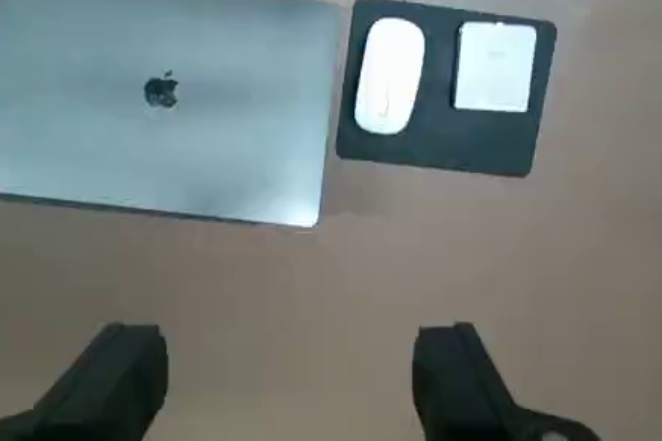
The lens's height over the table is 586 mm.
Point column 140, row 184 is 85 mm above the table.
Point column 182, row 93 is 58 mm above the table.
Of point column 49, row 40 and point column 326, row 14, point column 49, row 40 is higher.
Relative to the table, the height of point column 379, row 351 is 0 mm.
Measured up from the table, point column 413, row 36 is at 20 mm.
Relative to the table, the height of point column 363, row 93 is 22 mm.
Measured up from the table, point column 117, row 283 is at 0 mm.
